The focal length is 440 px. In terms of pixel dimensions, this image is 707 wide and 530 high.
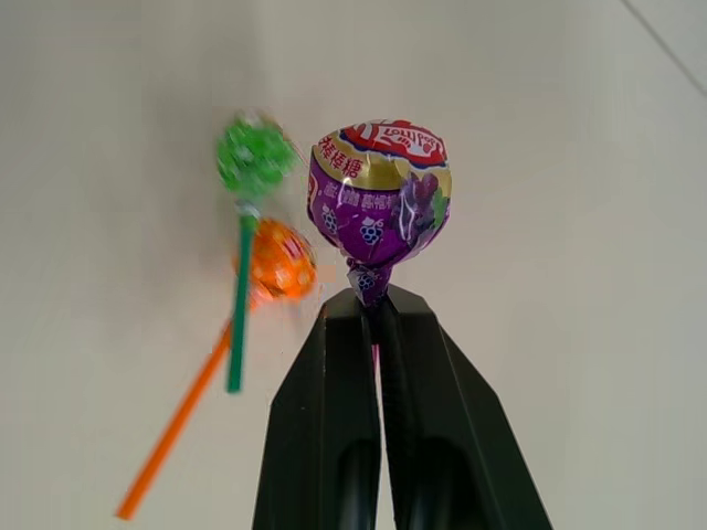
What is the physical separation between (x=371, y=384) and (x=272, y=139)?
106mm

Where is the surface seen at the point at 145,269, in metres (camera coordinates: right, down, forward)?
(-0.067, 0.003, 0.145)

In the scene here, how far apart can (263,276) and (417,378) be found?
86 mm

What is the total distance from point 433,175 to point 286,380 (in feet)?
0.144

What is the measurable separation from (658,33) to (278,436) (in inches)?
11.31

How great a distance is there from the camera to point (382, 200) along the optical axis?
0.076 metres

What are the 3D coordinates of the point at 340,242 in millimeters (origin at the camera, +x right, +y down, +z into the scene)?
(-1, -4, 80)

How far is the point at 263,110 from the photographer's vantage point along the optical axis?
0.163 metres

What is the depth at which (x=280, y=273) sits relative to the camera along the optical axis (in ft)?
0.471

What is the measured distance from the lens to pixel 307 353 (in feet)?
0.242

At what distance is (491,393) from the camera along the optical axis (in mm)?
68

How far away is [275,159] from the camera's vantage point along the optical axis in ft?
0.491

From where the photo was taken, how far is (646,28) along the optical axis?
0.753 feet

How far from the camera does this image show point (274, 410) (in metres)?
0.067

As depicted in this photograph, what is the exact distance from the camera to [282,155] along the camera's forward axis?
0.495 ft

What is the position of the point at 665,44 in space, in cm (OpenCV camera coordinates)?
(17.4, -11.8, 23.3)

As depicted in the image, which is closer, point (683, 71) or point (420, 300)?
point (420, 300)

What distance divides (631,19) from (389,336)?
0.822 feet

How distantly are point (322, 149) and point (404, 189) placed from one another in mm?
18
